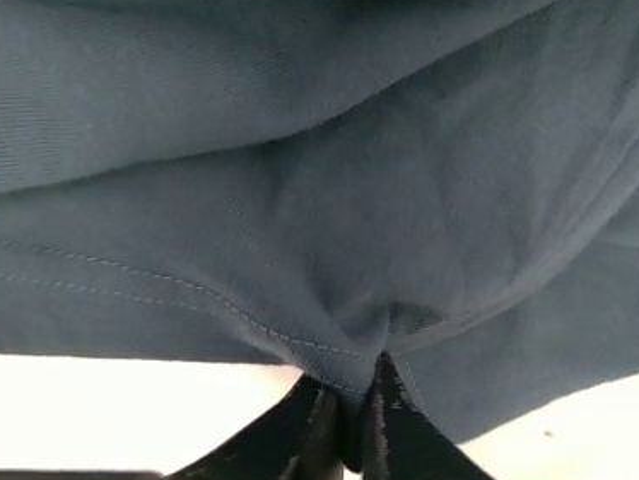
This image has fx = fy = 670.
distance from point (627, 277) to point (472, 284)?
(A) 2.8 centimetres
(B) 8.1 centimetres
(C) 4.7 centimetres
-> C
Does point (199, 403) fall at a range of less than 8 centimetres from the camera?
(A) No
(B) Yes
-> A
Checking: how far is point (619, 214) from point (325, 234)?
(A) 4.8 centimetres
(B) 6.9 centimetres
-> B
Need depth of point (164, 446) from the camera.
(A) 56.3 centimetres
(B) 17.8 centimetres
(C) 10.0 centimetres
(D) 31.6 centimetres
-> B
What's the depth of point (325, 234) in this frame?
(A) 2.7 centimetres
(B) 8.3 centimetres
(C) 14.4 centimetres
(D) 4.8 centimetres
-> C
